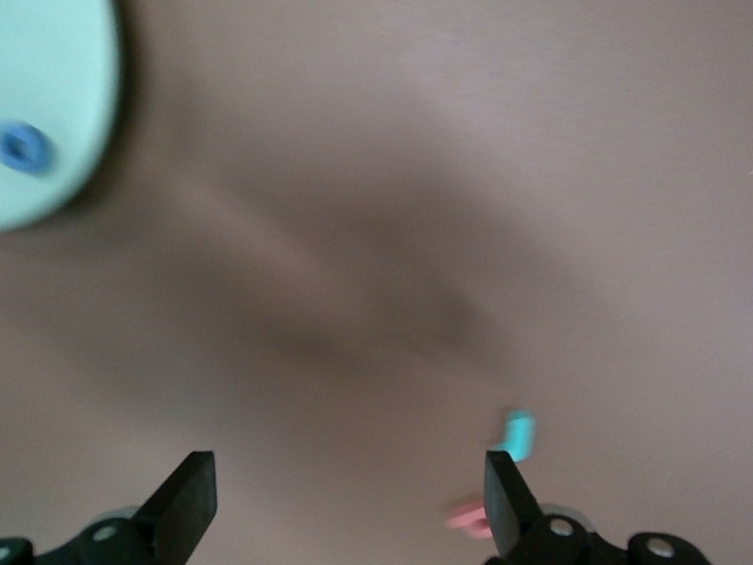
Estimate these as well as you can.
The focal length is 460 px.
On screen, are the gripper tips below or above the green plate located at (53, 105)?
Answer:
Below.
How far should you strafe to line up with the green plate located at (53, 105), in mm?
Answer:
156 mm left.
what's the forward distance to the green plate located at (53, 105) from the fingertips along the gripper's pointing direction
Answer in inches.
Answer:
3 in.
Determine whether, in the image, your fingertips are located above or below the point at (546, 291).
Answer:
Below.
